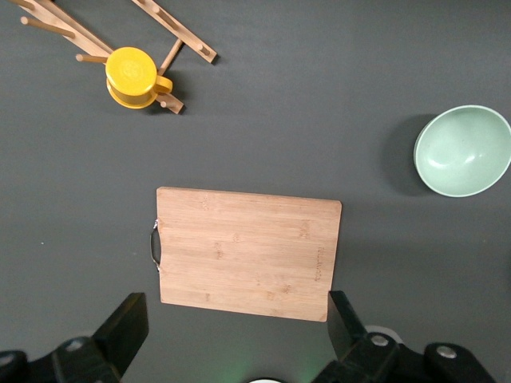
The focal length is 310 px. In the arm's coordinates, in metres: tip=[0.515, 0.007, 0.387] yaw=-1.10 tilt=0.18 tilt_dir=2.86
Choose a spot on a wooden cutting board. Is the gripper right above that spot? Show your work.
Wooden cutting board: pixel (242, 251)
Spot straight below the gripper: (279, 181)
Offset right in the image ≈ -0.068 m
Offset up in the image ≈ -0.130 m
Image right, in the arm's axes = (cos(yaw), sin(yaw)) = (cos(-1.10), sin(-1.10)) = (0.454, -0.891)
Image up, in the arm's axes = (-sin(yaw), cos(yaw)) = (0.891, 0.454)
Move = offset right * image right + offset up * image up = -0.068 * (0.454, -0.891) + (-0.130) * (0.891, 0.454) = (-0.147, 0.002) m
New position = tip + move = (0.515, 0.007) + (-0.147, 0.002) = (0.368, 0.009) m
Distance to move = sqrt((-0.147)^2 + 0.002^2) = 0.147 m
Lined up (within 0.02 m)? 0.147 >= 0.02, so no
